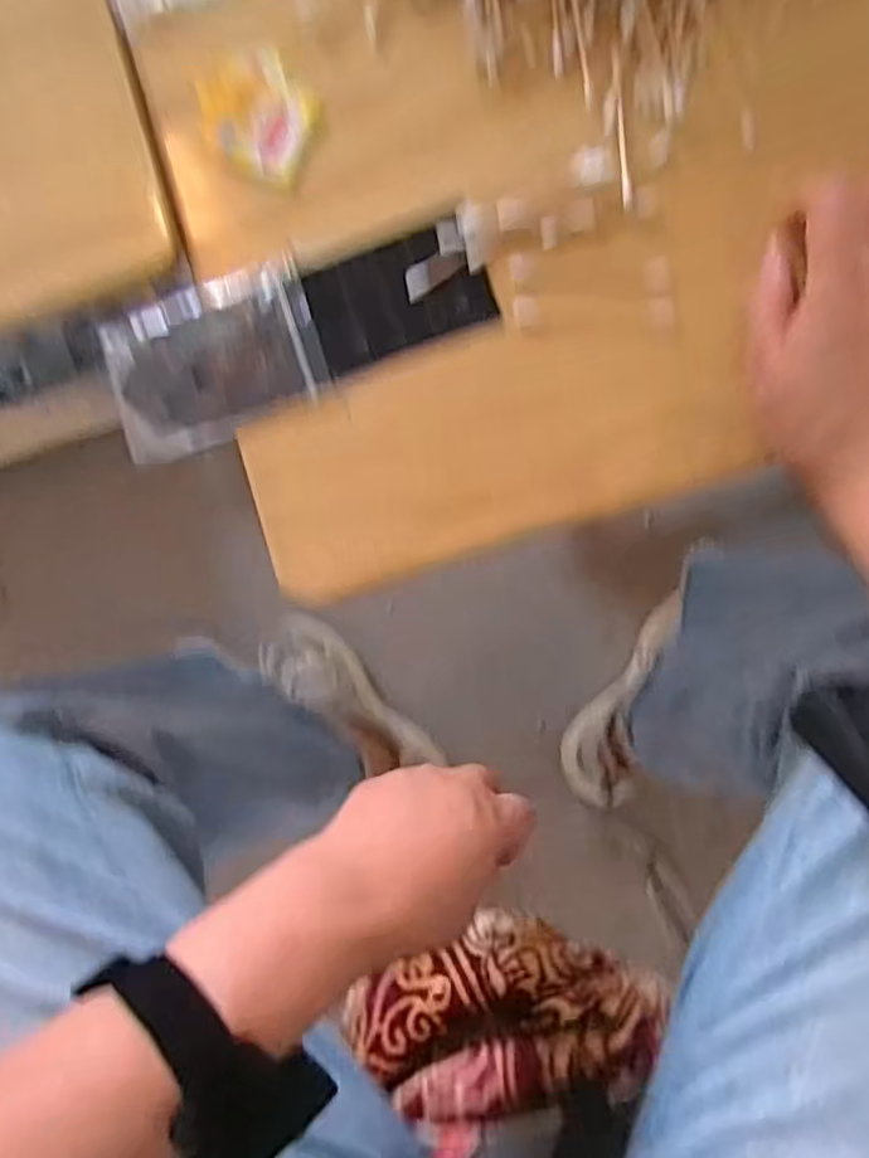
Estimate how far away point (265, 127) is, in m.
0.381
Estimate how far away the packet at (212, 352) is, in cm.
38.0
